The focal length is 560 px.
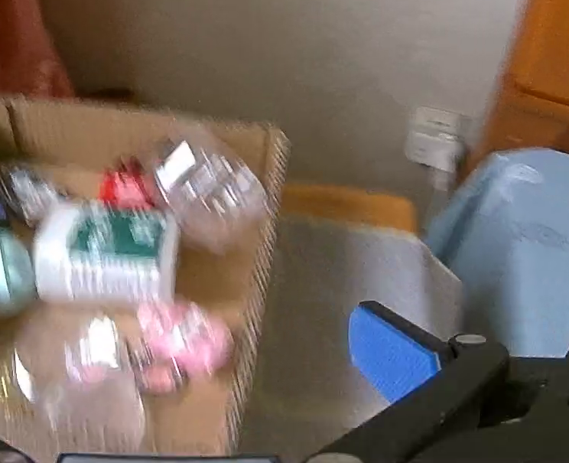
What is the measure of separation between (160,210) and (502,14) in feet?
2.243

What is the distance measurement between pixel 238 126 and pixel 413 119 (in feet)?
2.040

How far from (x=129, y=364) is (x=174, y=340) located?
0.034 m

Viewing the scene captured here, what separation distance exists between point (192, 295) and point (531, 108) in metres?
0.527

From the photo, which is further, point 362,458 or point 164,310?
point 164,310

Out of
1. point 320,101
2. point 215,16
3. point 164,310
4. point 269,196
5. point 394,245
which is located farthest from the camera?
point 320,101

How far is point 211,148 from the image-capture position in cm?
37.0

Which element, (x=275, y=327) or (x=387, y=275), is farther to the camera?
(x=387, y=275)

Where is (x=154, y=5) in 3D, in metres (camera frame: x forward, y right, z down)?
(0.872, -0.208, -0.373)

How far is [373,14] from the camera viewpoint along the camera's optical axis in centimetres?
83.3

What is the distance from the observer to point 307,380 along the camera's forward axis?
353 millimetres

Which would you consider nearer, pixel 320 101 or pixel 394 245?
pixel 394 245

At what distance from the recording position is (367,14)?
837 mm

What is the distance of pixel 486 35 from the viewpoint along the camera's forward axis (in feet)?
2.710

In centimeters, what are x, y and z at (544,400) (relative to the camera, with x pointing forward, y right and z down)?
(7.5, 3.9, 2.5)

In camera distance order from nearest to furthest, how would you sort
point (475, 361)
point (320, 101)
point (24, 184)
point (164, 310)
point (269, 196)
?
point (475, 361)
point (164, 310)
point (269, 196)
point (24, 184)
point (320, 101)

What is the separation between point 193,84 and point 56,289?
2.336ft

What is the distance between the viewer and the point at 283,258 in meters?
0.418

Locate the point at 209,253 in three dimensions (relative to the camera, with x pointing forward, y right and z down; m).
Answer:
(0.395, -0.052, 0.016)

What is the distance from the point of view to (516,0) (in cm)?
77.3

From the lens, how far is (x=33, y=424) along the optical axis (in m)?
0.225

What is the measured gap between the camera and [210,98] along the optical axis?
0.986 metres

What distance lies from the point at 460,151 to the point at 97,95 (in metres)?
0.663
